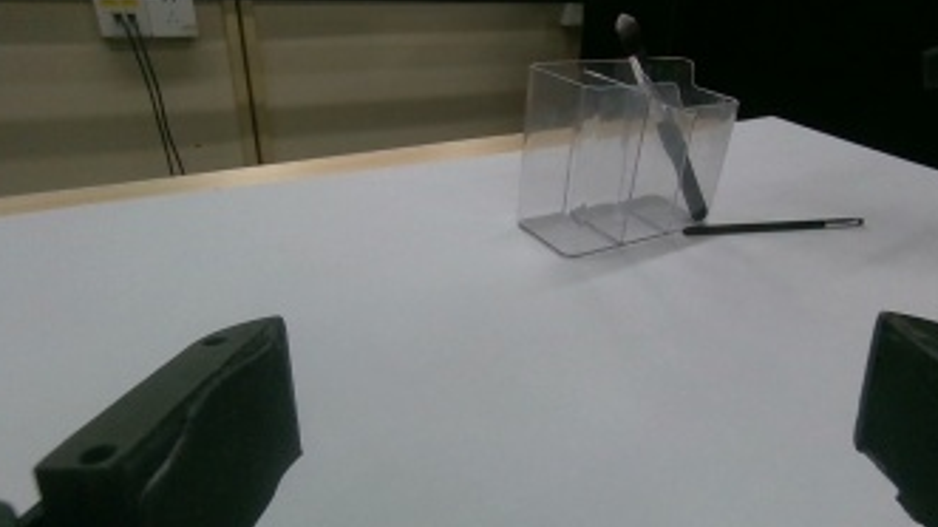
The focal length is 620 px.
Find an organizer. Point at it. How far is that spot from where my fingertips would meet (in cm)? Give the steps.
Where the fingertips would meet: pixel (572, 336), depth ~ 11.2 cm
Organizer: pixel (627, 148), depth ~ 34.5 cm
Ahead = object depth - fingertip depth = 34.5 - 11.2 = 23.3 cm
Right of the fingertips ~ 5.3 cm
Down from the fingertips ~ -9.2 cm
Straight-line distance = sqrt(ahead**2 + right**2 + down**2) = sqrt(23.3**2 + 5.3**2 + (-9.2)**2) = 25.6 cm
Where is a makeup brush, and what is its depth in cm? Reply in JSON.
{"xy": [673, 137], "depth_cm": 36.0}
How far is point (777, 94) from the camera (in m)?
1.19
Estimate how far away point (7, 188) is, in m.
1.18
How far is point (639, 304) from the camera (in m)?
0.33
